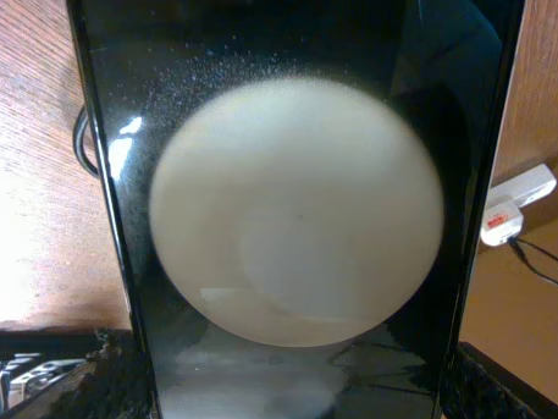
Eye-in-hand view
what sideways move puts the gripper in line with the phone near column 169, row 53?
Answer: Left by 2.2 centimeters
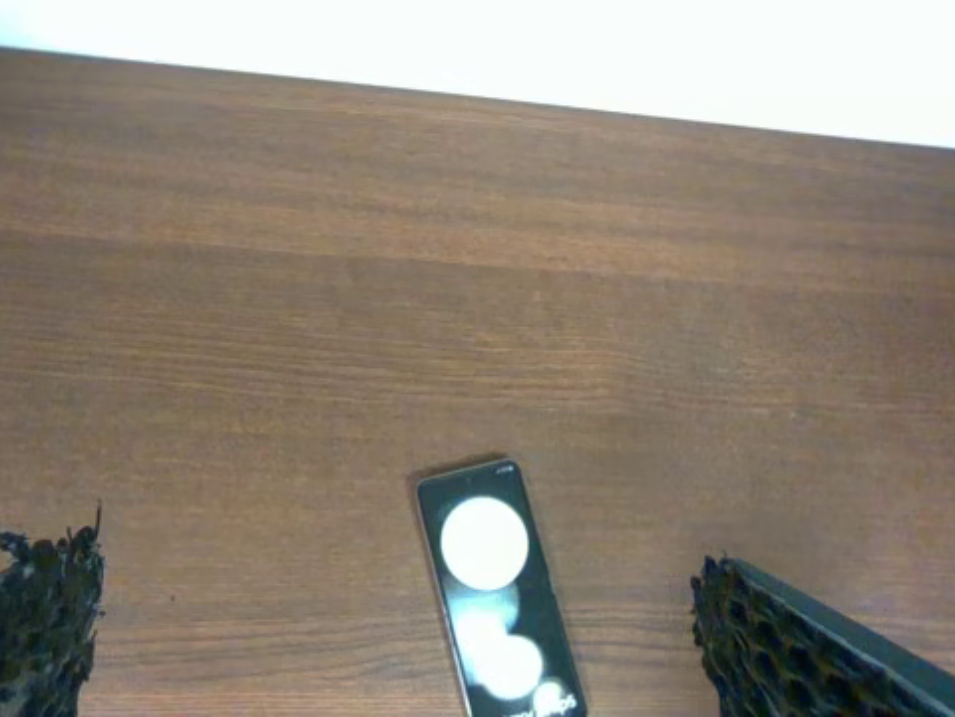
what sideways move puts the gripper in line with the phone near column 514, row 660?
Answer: Right by 6.3 centimeters
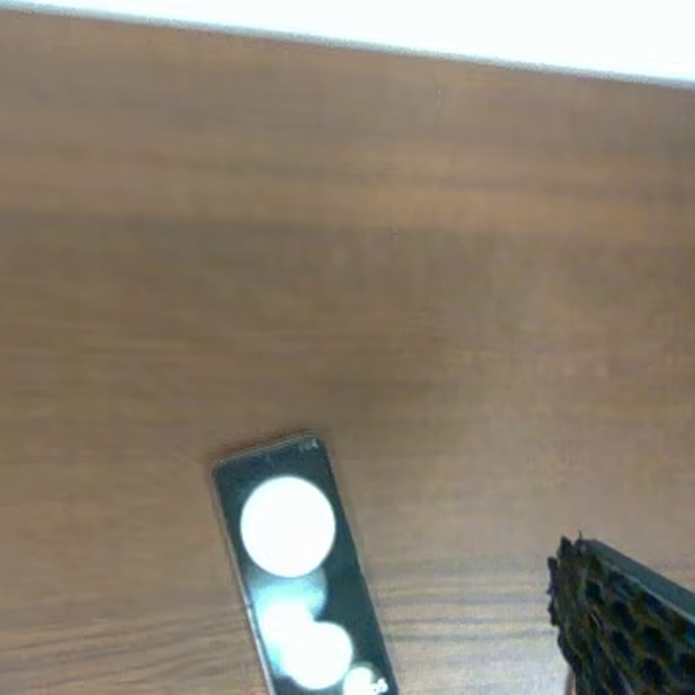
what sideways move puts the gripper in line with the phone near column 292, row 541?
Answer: Right by 1.2 centimeters
